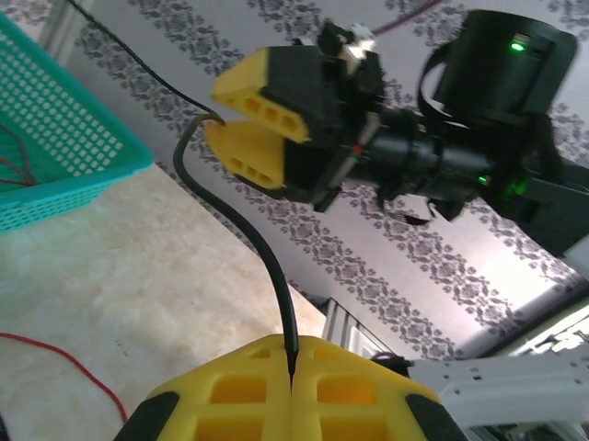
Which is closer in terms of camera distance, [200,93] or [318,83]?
[318,83]

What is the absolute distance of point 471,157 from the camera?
24.7 cm

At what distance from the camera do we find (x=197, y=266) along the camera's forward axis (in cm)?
53.3

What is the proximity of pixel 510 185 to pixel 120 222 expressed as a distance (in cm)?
45.4

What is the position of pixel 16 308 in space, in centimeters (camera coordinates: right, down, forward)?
(-24.9, 7.7, 32.7)

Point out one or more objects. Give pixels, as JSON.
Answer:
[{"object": "thin black cable", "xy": [247, 228]}]

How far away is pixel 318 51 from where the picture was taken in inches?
8.71

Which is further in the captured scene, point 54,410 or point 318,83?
point 54,410

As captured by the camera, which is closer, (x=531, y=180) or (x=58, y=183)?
(x=531, y=180)

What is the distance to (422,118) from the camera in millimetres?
247

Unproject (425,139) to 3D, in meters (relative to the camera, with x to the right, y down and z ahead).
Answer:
(0.090, -0.056, 0.237)

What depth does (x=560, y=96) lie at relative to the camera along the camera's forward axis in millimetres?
535

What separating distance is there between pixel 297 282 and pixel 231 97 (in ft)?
1.869

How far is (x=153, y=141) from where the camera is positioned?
0.718 metres

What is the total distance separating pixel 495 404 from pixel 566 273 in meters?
0.392

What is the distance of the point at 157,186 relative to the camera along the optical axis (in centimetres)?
61.0

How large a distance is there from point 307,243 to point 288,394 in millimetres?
644

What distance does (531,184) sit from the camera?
0.230m
